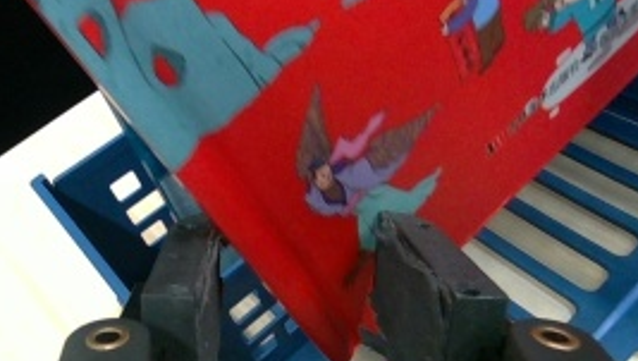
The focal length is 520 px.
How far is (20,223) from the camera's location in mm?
293

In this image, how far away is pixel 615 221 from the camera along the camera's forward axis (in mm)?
255

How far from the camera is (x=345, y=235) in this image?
101 millimetres

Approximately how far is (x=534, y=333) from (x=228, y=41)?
6.3 centimetres

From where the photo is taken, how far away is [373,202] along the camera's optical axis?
0.104 metres

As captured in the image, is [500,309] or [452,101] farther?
[452,101]

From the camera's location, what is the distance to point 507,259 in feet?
0.812

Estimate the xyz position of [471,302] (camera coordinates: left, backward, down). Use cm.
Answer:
(-2.0, -7.1, 1.6)

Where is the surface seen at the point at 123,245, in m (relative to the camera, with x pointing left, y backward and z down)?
(0.091, -0.229, 0.030)

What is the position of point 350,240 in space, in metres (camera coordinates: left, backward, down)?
(-0.006, -0.102, 0.012)

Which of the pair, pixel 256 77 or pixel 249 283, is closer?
pixel 256 77

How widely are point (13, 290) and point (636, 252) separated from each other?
30.8 cm

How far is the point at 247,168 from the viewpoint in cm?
9.6

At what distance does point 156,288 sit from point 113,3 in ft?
0.136

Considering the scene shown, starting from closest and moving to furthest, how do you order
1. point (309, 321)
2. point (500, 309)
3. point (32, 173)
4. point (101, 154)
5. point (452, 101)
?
1. point (500, 309)
2. point (309, 321)
3. point (452, 101)
4. point (101, 154)
5. point (32, 173)

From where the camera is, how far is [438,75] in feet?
0.390

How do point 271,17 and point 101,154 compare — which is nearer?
point 271,17

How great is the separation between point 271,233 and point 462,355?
0.141ft

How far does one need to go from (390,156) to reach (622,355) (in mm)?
158

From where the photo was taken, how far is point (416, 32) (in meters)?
0.110

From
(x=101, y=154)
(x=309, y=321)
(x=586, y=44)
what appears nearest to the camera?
(x=309, y=321)

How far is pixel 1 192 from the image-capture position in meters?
0.312

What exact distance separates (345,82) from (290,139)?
0.016 meters
